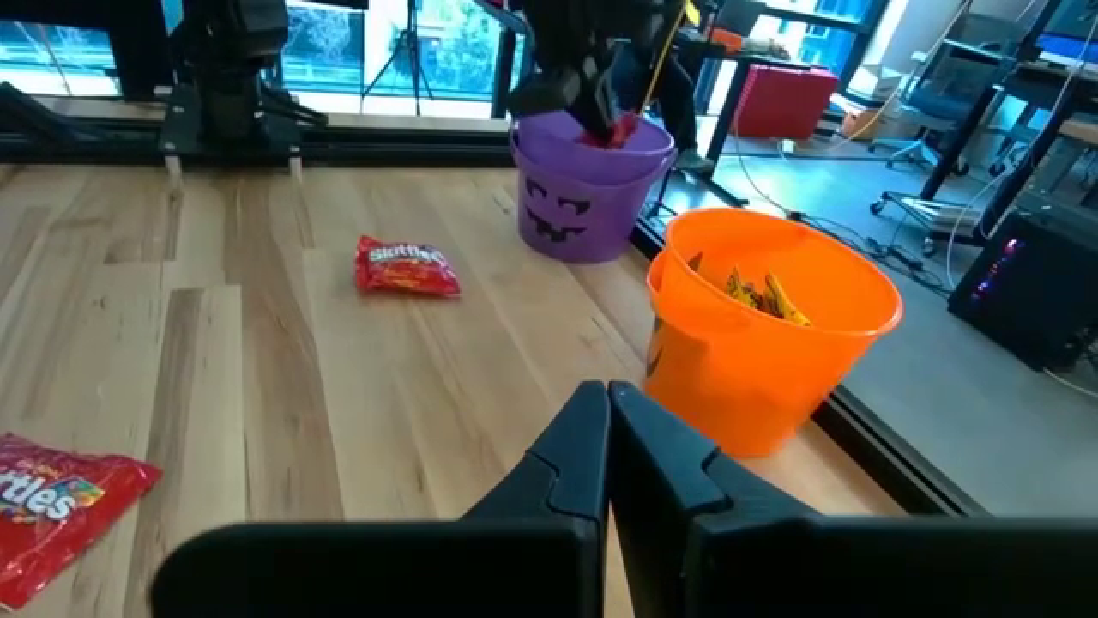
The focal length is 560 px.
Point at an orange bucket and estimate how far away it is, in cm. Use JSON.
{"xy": [745, 368], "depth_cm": 31.0}
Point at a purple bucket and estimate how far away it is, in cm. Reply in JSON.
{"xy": [555, 153], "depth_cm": 46.5}
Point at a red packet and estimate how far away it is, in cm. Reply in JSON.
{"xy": [71, 491], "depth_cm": 24.9}
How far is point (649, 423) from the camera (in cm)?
8.5
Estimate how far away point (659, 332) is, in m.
0.358
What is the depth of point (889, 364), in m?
2.107
